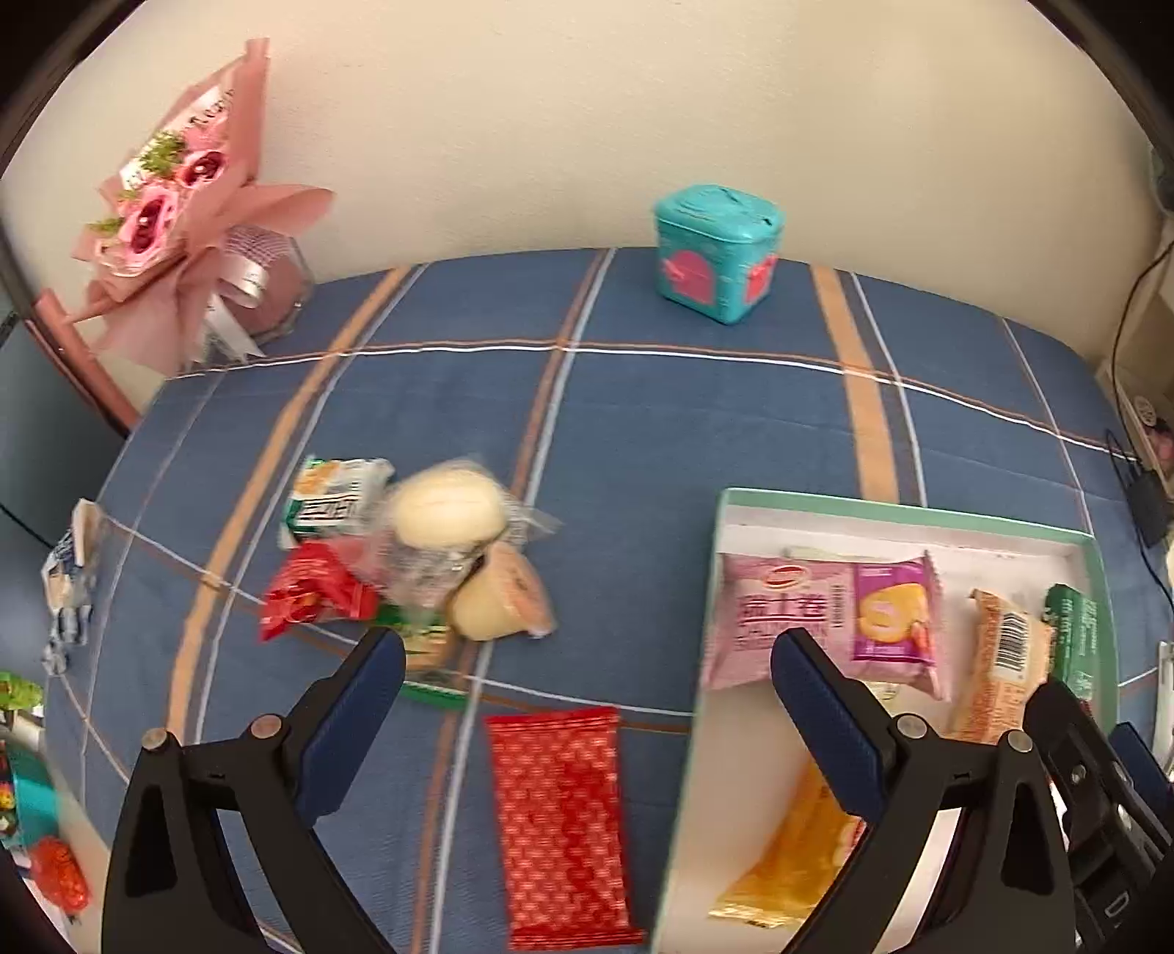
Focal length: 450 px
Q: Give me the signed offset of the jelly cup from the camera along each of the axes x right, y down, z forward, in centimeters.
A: (-3.2, 4.2, 18.3)
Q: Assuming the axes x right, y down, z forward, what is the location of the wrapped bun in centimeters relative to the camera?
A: (-6.1, 0.3, 19.7)
